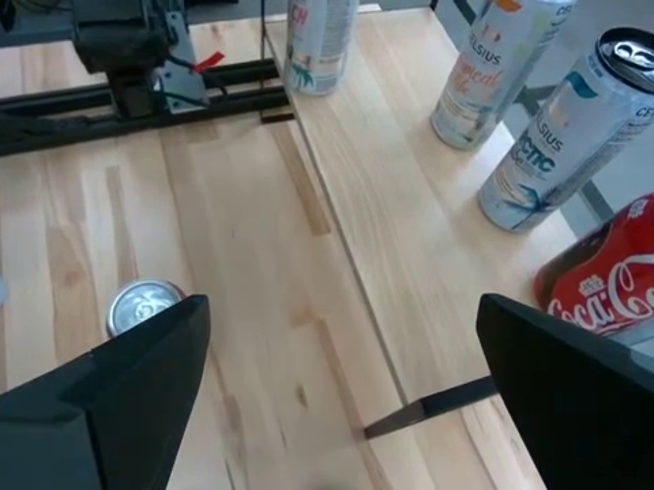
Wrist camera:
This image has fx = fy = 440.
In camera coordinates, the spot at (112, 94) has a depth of 20.1 inches.
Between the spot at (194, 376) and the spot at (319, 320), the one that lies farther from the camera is the spot at (319, 320).
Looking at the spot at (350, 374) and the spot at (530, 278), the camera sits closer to the spot at (530, 278).
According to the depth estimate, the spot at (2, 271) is 17.5 inches from the camera.
